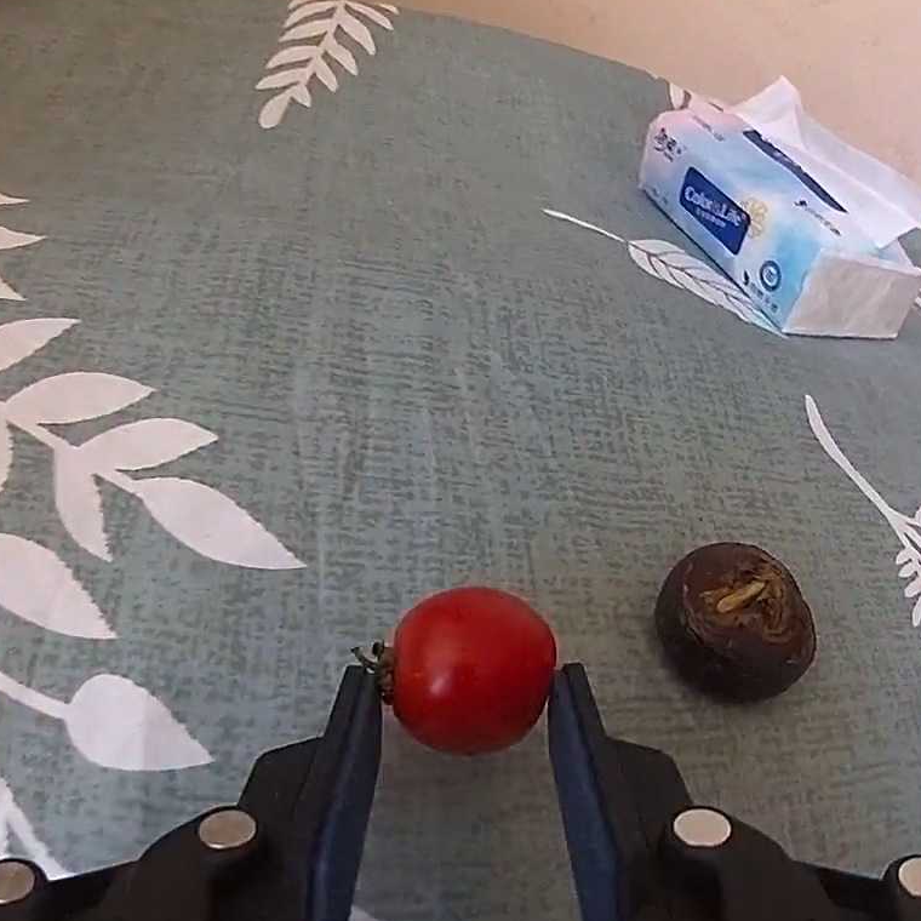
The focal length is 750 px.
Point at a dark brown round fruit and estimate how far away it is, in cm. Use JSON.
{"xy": [734, 621], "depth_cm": 15.4}
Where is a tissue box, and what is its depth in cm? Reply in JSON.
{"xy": [781, 244], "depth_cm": 26.9}
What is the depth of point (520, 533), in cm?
18.1
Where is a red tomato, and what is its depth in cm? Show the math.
Position in the image: (472, 667)
Edges: (406, 732), (531, 607)
Size in the image = sqrt((531 - 406)**2 + (732 - 607)**2) = 177 px
Actual size ~ 2.9 cm
Distance from the camera = focal length * actual size / size in the image = 750 * 2.9 / 177 = 12.3 cm
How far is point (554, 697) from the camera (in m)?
0.118
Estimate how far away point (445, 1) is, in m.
0.855
